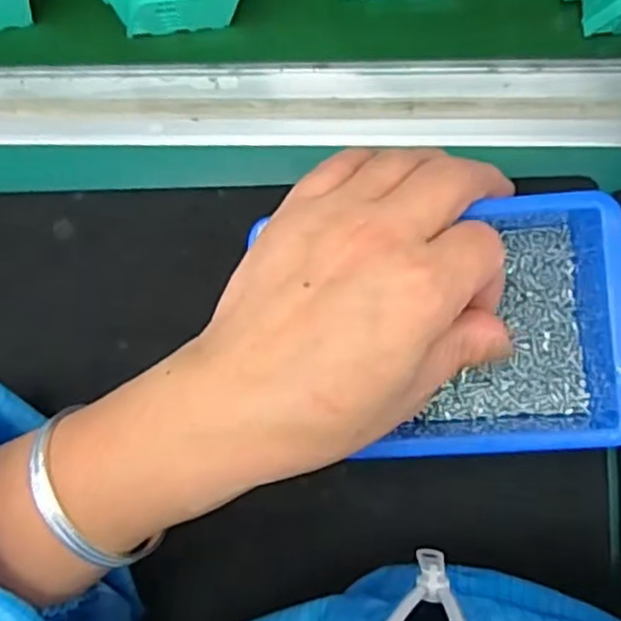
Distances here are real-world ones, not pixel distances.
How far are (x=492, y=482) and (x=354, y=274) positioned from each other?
15.4cm

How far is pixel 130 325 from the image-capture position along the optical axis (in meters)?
0.338

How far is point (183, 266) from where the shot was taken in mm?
339

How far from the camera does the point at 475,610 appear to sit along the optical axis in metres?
0.231

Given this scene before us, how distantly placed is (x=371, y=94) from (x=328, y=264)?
0.138m

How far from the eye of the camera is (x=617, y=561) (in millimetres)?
320

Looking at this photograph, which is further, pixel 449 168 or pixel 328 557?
pixel 328 557

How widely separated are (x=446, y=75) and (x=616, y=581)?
25.1 centimetres

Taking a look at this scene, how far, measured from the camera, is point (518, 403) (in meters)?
0.303

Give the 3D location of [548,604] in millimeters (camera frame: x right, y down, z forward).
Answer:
(92, 113, 273)

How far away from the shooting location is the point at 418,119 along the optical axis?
0.333m

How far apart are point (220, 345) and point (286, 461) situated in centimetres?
4.7

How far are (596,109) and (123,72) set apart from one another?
0.237 m

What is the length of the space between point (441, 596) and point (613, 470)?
4.93 inches

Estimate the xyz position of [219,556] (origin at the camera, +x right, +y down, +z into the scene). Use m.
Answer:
(-0.042, 0.113, 0.326)

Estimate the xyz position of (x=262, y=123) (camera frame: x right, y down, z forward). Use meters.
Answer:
(-0.024, -0.092, 0.338)

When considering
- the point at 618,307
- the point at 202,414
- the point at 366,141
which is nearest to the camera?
the point at 202,414

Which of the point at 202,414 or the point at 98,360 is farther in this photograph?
the point at 98,360

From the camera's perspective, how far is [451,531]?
337mm

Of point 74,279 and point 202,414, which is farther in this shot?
point 74,279

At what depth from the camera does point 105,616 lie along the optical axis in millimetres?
308

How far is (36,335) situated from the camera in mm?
343

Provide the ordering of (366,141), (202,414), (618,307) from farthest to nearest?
(366,141), (618,307), (202,414)
